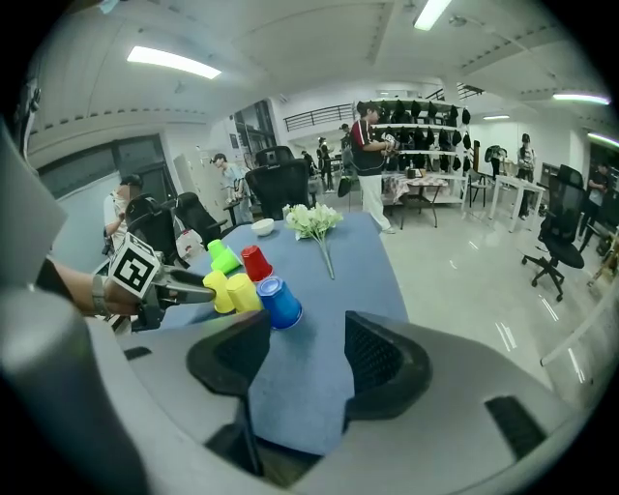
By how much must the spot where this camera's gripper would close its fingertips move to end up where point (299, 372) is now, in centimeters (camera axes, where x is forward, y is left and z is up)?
(6.2, 0.6, -13.7)

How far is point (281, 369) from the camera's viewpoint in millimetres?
175

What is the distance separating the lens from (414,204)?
194.0 centimetres

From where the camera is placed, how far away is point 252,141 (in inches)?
170.86

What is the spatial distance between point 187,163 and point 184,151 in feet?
1.944

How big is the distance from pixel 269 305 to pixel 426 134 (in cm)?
301.4

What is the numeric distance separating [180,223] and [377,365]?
11.755ft

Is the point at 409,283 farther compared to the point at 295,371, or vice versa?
the point at 409,283

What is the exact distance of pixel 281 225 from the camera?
67.4cm

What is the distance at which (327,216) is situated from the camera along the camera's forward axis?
48.0 cm

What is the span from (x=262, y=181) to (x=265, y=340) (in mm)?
1224

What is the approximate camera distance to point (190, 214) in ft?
4.525

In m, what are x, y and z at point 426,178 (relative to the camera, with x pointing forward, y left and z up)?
(1.600, -1.629, 0.880)

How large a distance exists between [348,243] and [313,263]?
0.430ft

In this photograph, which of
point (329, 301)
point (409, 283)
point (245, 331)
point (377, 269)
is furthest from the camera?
point (409, 283)

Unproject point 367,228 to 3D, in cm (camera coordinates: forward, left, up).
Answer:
(49.3, -20.7, 4.7)

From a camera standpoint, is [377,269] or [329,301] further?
[377,269]

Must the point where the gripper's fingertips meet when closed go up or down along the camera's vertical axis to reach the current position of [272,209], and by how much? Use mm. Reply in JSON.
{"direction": "up", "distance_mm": 355}

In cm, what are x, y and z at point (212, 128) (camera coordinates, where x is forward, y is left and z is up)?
(276.1, 246.5, 292.5)

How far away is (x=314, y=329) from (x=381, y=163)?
1.649m

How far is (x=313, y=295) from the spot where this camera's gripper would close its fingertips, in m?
0.198

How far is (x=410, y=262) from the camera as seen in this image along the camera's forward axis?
1290mm

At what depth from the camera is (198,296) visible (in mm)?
229

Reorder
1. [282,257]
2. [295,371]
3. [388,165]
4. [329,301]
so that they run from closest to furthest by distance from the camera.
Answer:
[295,371], [329,301], [282,257], [388,165]

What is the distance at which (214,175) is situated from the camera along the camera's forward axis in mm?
2604

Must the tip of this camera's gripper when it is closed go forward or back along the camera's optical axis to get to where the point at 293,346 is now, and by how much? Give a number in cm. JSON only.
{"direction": "forward", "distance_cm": 9.9}
